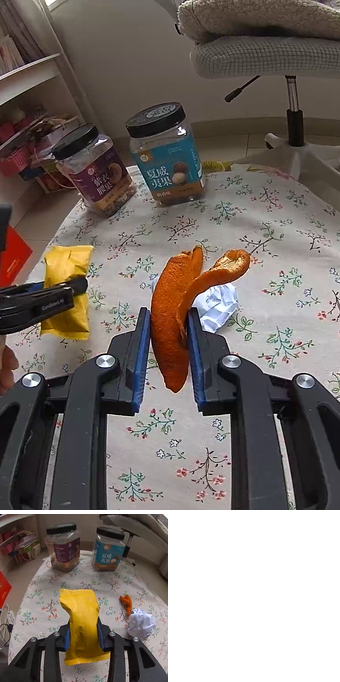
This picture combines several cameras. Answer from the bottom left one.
Can you tell how far the table located at (37, 586) is from the camera? Answer in meters. Leave out the unit.
0.240

Can you tell how far the smaller peel scrap located at (126, 603) is from the camera? Answer in meters. Leave out the unit.
0.204

Can you tell how far the yellow snack wrapper located at (82, 617) is from the camera? Answer in meters. Leave out the unit.
0.093

Can you tell how far the crumpled paper ball located at (142, 624) is from the camera? Answer in meters. Leave out the unit.
0.130

Can you tell how far the surface at (98, 642) is from the camera? Answer in meters. Leave out the unit.
0.091

Can you tell how far the surface at (94, 575) is from the camera? Answer in meters. Leave out the unit.
0.271

How much distance separates the camera from the surface at (96, 556)? Answer in meters. Leave out the unit.
0.237

